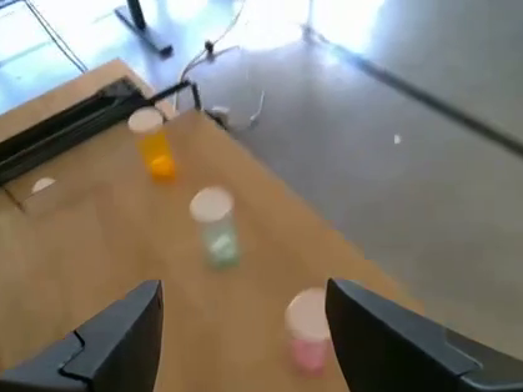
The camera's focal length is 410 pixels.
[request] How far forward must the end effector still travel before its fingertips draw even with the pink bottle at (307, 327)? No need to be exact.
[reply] 75 mm
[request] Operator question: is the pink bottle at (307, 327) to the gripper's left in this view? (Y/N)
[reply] N
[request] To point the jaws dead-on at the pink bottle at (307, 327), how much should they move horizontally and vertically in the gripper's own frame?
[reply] 36 mm to the right / 62 mm down
